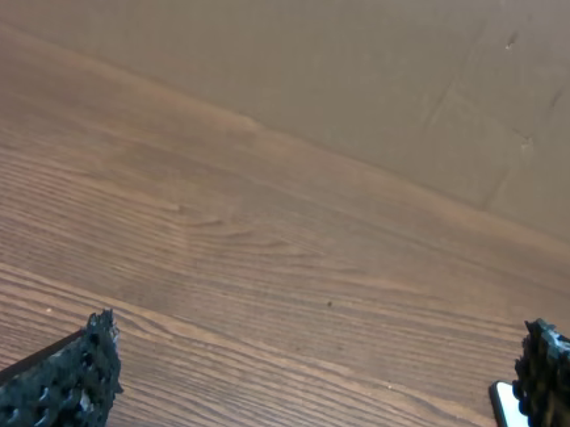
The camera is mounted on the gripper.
My fingers vs the phone: how far apart, left to right? Give it in millimeters. Tell me briefly. 137 mm right, more or less.
Along the approach direction, how far must the gripper still advance to reach the phone? Give it in millimeters. Tell me briefly. 144 mm more.
